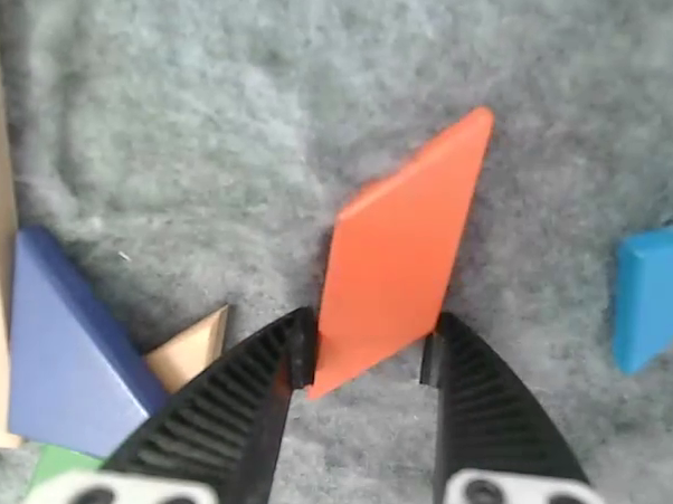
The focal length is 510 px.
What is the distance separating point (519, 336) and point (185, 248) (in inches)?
3.17

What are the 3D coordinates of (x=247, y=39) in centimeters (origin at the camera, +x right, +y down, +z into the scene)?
(-1.7, -4.0, 9.5)

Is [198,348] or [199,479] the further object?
[198,348]

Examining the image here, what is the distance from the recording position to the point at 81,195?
10.9 centimetres

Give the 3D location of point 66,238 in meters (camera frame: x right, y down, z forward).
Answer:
(-0.060, -0.003, 0.114)

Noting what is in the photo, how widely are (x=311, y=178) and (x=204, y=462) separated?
0.186 feet

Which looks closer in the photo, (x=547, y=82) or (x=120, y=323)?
(x=547, y=82)

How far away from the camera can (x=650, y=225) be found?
4.28 inches

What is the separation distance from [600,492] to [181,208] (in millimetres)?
135

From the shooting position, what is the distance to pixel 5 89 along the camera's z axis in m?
0.098

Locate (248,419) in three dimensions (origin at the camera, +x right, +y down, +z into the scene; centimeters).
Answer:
(-1.5, 2.9, 9.0)

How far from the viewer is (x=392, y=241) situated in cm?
10.3

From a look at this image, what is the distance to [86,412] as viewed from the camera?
11.7 cm

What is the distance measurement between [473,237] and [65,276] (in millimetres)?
89

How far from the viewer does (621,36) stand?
9.3cm

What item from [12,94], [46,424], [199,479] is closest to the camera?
[199,479]

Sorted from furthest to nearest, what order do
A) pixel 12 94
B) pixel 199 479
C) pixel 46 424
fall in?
1. pixel 46 424
2. pixel 12 94
3. pixel 199 479

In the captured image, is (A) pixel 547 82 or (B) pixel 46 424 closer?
(A) pixel 547 82

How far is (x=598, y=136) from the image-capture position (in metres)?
0.101

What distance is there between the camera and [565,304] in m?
0.117

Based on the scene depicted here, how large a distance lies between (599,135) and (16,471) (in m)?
0.173

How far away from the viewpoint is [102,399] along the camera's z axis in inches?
4.55
